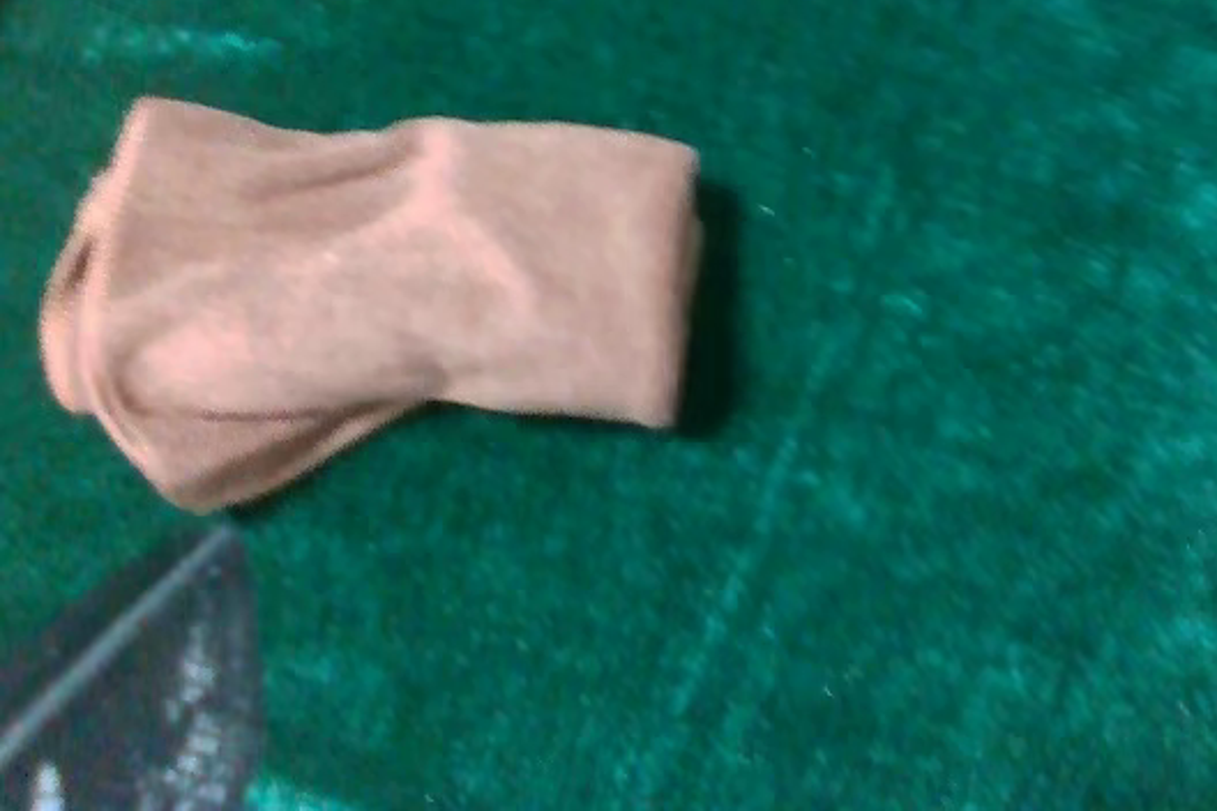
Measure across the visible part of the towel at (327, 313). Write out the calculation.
Actual size ≈ 17.5 cm
Edges: (45, 296), (685, 336)
Apparent size = √((685 − 45)² + (336 − 296)²) = 641 px
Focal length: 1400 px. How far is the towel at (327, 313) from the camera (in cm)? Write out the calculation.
Distance from the camera = focal length × actual size ÷ apparent size = 1400 × 17.5 ÷ 641 = 38.2 cm
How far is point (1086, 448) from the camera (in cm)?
41.6
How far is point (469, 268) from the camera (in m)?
0.378
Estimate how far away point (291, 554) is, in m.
0.411
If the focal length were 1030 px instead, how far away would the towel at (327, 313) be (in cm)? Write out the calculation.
Distance from the camera = focal length × actual size ÷ apparent size = 1030 × 17.5 ÷ 641 = 28.1 cm
